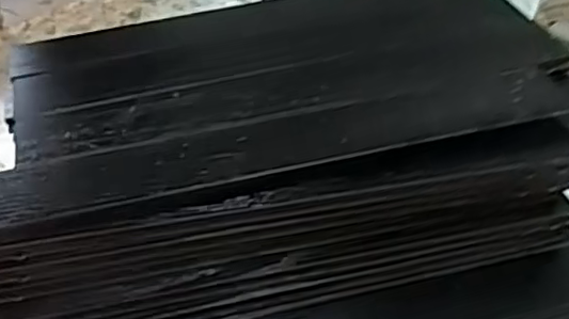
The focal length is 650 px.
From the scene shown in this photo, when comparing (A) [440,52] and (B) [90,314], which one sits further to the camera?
(A) [440,52]

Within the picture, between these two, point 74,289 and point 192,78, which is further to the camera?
point 192,78

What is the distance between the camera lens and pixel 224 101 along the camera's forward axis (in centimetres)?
44.9

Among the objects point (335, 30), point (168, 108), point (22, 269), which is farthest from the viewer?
point (335, 30)

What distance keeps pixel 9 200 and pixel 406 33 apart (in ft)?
1.021

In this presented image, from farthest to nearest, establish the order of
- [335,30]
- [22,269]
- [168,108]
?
[335,30], [168,108], [22,269]

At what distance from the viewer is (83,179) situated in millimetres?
399

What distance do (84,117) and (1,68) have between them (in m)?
0.403

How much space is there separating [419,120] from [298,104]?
0.078 meters

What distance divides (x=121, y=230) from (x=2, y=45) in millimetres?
530

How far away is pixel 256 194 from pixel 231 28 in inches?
6.71

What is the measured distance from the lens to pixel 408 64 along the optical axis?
1.551 feet

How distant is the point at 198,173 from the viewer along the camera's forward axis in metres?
0.399

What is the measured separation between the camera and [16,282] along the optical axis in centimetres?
39.2

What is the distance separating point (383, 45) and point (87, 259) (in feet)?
0.864

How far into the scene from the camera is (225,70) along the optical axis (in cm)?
46.8

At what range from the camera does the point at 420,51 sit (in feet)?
1.582

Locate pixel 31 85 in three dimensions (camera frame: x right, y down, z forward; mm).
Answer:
(-192, -55, 474)

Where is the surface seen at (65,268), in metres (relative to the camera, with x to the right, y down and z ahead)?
(-0.135, 0.068, 0.395)

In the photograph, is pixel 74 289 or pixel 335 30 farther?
pixel 335 30

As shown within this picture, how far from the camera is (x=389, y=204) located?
42.1 cm

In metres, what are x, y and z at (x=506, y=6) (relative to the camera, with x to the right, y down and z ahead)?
(0.176, -0.123, 0.543)

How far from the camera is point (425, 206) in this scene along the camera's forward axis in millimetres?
430
